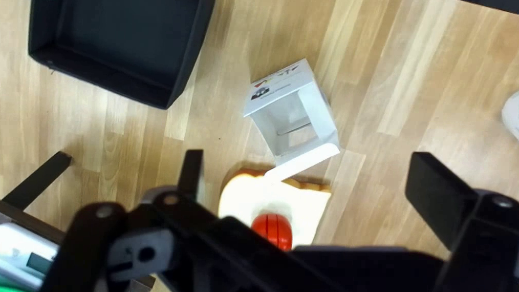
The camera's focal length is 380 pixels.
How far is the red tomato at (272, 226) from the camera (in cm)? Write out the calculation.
True size ~ 4.9 cm
Edges: (258, 216), (291, 239)
Size in pixels = sqrt((291 - 258)**2 + (239 - 216)**2) = 40 px
Depth = focal length * true size / size in pixels = 380 * 4.9 / 40 = 46.6 cm
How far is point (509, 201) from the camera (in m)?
0.115
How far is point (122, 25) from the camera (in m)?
0.435
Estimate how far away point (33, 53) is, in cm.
40.7
